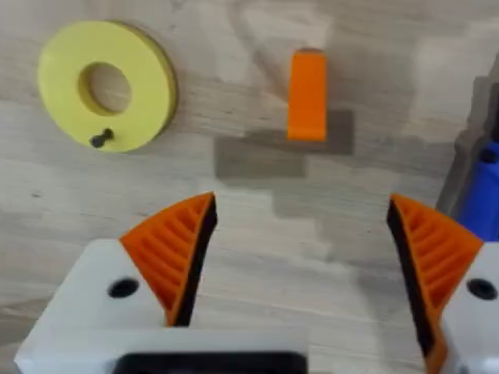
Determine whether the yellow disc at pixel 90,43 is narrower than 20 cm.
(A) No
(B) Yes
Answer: B
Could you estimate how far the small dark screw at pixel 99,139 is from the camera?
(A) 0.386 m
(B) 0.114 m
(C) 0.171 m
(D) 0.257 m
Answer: D
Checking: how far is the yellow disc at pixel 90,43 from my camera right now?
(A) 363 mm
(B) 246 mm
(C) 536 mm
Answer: B
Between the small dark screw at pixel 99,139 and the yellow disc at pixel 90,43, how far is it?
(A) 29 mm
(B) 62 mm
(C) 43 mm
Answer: B
